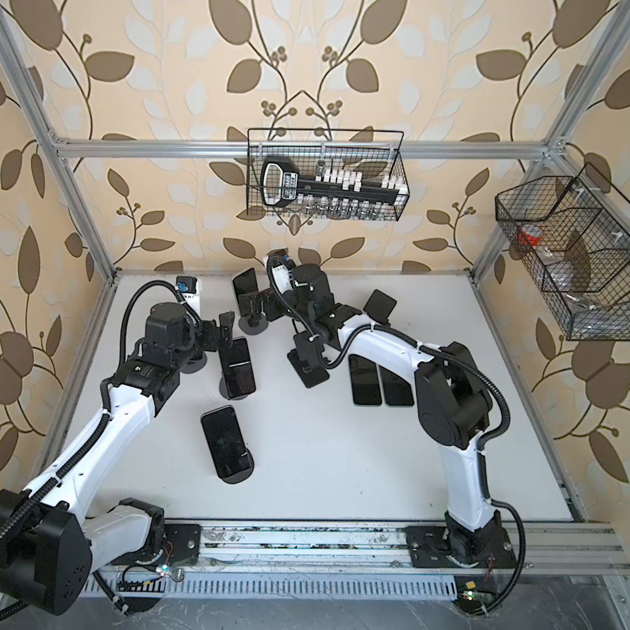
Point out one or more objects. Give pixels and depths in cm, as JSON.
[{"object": "black tool with vials", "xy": [333, 191], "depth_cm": 85.6}]
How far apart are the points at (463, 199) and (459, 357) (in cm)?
68.2
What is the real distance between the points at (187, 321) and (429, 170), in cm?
75.9
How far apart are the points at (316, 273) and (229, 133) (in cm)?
43.5
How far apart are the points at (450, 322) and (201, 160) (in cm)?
81.6
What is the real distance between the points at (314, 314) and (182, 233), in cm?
59.3
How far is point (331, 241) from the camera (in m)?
1.18
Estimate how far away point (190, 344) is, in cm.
63.8
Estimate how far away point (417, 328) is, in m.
1.09
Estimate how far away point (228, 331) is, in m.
0.73
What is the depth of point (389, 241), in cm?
117.2
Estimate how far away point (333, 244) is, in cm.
118.5
